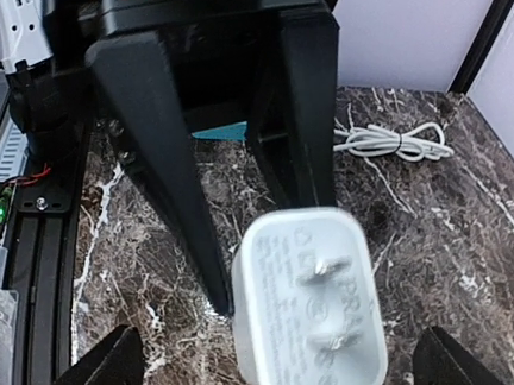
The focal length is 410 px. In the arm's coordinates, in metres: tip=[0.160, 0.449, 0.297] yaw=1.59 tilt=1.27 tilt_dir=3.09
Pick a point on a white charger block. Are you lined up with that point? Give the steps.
White charger block: pixel (307, 327)
Going straight down, the gripper lands at: (280, 351)
Offset right in the picture ≈ -0.001 m
Offset up in the picture ≈ -0.003 m
Picture right, in the arm's axes = (cos(yaw), sin(yaw)) = (cos(1.59), sin(1.59)) = (-0.019, 1.000)
Picture up, in the arm's axes = (-sin(yaw), cos(yaw)) = (-1.000, -0.019)
Move = offset right × picture right + offset up × picture up = -0.001 × (-0.019, 1.000) + (-0.003) × (-1.000, -0.019) = (0.003, -0.001) m
New position = tip + move = (0.160, 0.449) + (0.003, -0.001) = (0.163, 0.448) m
Length of the move = √(0.003² + (-0.001)²) = 0.003 m
Lined up (within 0.02 m)? 0.003 < 0.02, so yes
